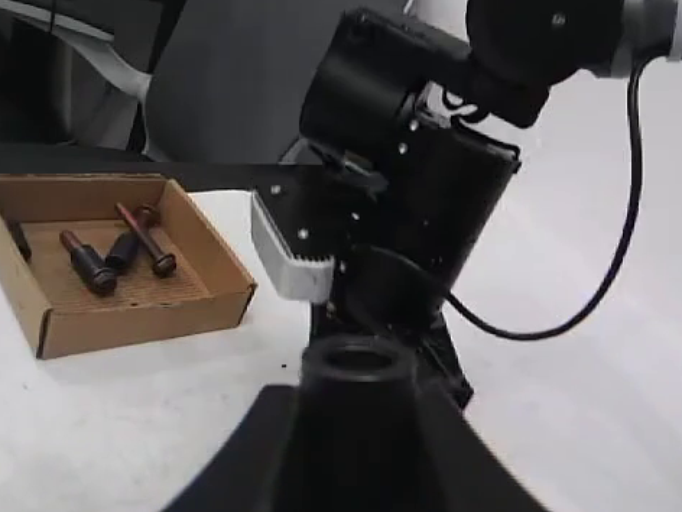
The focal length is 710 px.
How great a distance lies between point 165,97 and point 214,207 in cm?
71.0

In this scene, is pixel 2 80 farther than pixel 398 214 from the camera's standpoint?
Yes

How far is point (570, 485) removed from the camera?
52.8cm

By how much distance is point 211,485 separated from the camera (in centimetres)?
8.4

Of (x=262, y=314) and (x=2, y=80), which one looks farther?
(x=2, y=80)

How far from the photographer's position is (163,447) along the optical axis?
42.5 centimetres

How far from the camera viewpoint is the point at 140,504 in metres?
0.389

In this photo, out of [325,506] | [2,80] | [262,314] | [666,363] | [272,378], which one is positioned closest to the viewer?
[325,506]

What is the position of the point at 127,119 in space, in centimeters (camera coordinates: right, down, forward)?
(-54.0, -34.6, 181.3)

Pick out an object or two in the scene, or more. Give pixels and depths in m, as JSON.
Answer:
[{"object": "black sleeve", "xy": [348, 495], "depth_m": 0.103}, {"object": "box", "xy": [130, 326], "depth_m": 0.476}]

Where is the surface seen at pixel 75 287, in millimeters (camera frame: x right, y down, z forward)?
(-191, 22, 518)

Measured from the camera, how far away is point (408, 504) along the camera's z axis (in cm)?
10.7

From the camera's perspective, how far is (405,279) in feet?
1.147

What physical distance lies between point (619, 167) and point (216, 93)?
0.683 meters

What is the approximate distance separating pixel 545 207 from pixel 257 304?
488mm

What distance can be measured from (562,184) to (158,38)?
3.107 feet

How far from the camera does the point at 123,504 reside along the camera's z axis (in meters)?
0.385

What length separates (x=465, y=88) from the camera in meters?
0.347
